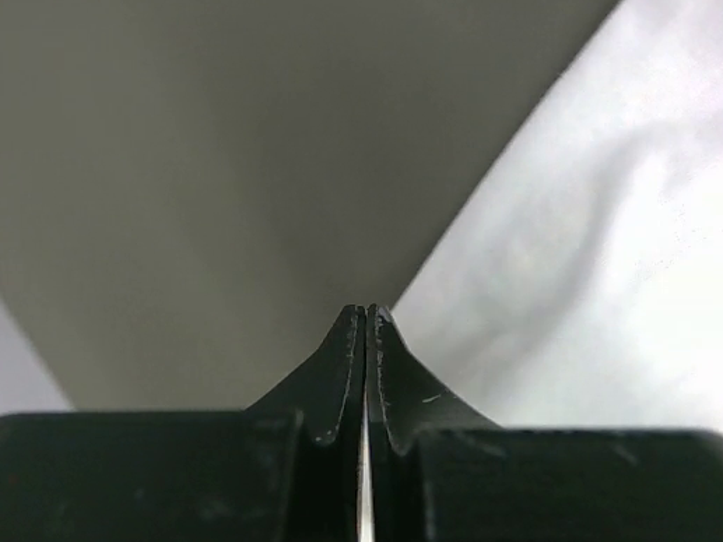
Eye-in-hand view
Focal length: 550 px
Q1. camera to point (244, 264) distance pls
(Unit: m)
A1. It's about 0.190 m away.

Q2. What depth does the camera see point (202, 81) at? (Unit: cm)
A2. Looks like 17.3 cm.

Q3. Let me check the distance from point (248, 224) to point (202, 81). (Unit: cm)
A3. That's roughly 4.8 cm.

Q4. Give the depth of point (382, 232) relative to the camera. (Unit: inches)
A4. 6.3 in.

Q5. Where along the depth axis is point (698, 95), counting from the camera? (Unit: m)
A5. About 0.109 m from the camera.

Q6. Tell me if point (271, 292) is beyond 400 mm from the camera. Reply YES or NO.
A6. NO.

